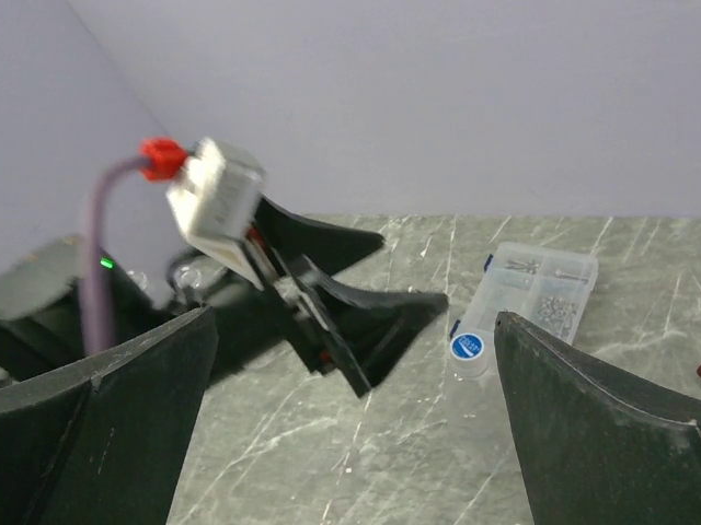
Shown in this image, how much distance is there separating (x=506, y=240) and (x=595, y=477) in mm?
691

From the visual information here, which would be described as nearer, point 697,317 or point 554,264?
point 697,317

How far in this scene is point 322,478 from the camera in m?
0.590

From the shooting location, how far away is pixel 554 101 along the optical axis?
602 millimetres

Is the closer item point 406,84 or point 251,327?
point 251,327

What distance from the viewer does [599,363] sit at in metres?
0.097

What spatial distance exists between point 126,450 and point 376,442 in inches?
21.10

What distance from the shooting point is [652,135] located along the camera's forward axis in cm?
58.1

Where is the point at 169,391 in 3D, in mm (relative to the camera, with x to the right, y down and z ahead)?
(-45, 32, 120)

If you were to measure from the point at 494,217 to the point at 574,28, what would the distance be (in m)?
0.317

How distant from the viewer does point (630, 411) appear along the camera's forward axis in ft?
0.232

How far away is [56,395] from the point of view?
81 millimetres

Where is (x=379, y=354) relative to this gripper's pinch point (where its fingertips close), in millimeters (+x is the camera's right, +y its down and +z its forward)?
(17, 39, 143)

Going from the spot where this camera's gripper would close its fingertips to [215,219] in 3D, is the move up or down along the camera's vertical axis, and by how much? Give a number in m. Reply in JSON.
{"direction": "up", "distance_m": 0.039}

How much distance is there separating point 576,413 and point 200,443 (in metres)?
0.697

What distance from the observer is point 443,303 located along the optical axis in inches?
12.26

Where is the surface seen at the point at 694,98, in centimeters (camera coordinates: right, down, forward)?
(40.2, -19.1, 53.1)

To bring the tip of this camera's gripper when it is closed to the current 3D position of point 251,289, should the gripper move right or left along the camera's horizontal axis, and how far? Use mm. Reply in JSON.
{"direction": "left", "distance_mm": 59}

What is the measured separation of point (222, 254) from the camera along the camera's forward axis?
0.814 ft

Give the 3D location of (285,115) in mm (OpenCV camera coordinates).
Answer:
(-110, -250, 809)

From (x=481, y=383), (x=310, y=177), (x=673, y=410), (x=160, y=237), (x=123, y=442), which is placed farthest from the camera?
(x=160, y=237)

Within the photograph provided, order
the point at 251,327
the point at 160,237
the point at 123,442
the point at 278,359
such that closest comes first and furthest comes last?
the point at 123,442 < the point at 251,327 < the point at 278,359 < the point at 160,237

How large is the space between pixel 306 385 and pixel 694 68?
2.054 ft

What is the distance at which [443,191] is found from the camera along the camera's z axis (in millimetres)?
795

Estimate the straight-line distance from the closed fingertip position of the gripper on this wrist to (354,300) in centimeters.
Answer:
11.0

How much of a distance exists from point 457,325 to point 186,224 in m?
0.451

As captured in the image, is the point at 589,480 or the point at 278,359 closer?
the point at 589,480
